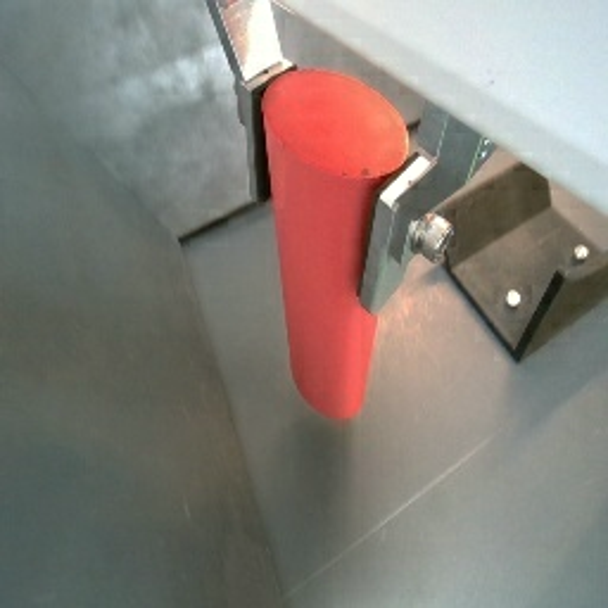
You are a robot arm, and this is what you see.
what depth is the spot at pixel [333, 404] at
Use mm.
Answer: About 222 mm.
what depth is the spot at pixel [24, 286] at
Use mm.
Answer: About 209 mm.
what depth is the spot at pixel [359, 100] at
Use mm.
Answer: About 147 mm.
